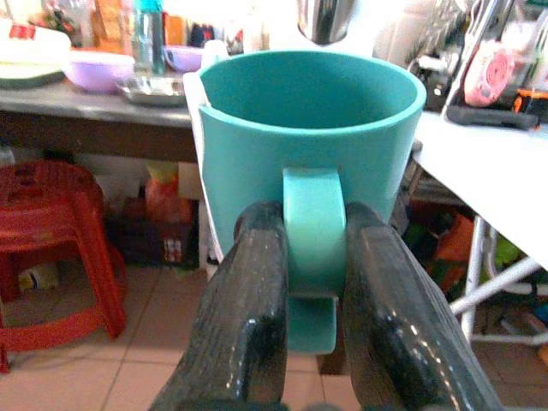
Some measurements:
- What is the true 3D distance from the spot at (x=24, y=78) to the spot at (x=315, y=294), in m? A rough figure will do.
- About 0.82 m, straight-line.
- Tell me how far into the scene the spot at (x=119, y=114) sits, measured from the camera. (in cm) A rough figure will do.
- Close to 62 cm.
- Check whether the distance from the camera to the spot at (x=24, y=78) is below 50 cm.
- No.
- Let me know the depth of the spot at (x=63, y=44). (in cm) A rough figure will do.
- Its depth is about 80 cm.
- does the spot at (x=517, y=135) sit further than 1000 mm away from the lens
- No.
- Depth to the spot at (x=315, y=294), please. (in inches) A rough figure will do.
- Depth: 3 in.
